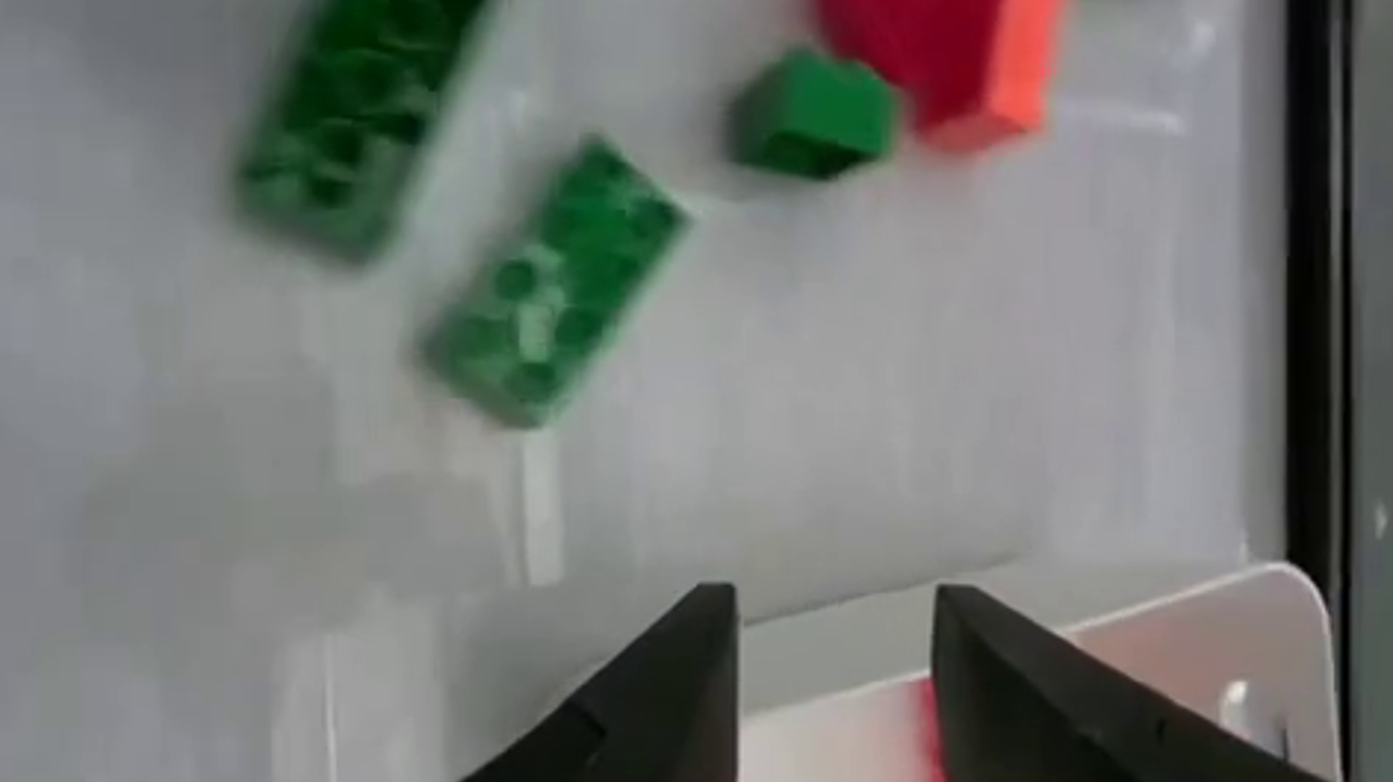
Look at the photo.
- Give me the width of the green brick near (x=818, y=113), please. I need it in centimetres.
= 4.2
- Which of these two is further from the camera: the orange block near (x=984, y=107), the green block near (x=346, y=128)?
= orange block
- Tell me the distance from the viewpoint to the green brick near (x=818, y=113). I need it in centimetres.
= 23.9
